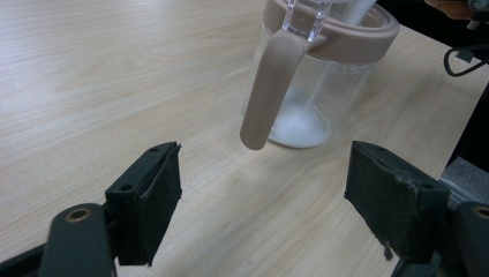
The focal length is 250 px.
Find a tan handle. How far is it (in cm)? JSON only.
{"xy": [287, 47], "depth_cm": 11.4}
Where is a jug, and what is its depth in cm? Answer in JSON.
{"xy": [318, 53], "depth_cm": 13.0}
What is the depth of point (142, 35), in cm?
26.4
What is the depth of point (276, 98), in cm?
12.6
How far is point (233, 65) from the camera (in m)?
0.257
